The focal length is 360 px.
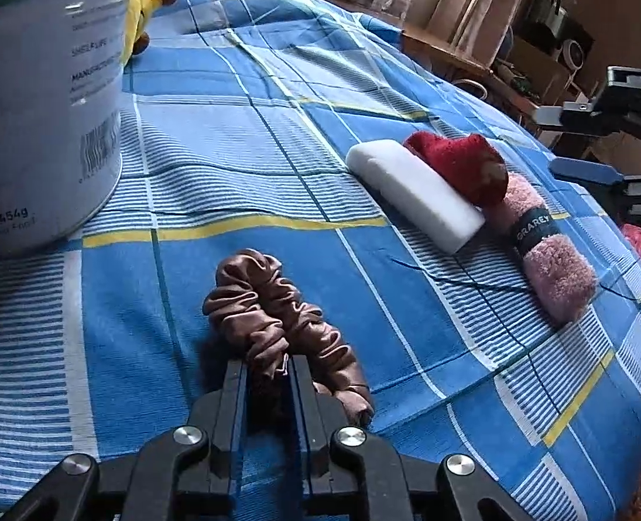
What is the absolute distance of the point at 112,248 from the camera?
0.134 meters

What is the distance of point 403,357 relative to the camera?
0.491 feet

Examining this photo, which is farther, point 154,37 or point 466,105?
point 466,105

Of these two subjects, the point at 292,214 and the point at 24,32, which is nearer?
the point at 24,32

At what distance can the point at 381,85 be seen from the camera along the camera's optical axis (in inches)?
15.18

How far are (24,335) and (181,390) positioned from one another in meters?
0.062

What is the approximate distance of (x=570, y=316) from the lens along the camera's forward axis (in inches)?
8.14

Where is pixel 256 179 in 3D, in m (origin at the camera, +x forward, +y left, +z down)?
(0.200, 0.036, -0.047)

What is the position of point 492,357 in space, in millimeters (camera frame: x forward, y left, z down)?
(167, -91, 48)

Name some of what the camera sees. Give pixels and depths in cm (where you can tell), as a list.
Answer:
- red plush [465,165]: 24.1 cm
- yellow giraffe [143,4]
- pink cloth roll [544,244]: 22.0 cm
- bed [242,168]: 20.3 cm
- white sponge [418,191]: 22.1 cm
- brown satin scrunchie [283,326]: 12.4 cm

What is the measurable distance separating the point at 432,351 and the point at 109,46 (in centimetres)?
18.9

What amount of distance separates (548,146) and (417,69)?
6.216 ft

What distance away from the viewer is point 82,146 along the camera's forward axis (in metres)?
0.115

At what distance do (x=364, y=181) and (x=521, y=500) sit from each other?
0.207m

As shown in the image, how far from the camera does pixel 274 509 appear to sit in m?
0.090

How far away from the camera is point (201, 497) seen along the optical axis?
57 millimetres

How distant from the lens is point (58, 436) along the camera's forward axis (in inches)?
3.06

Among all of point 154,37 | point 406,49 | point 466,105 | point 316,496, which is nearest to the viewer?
point 316,496
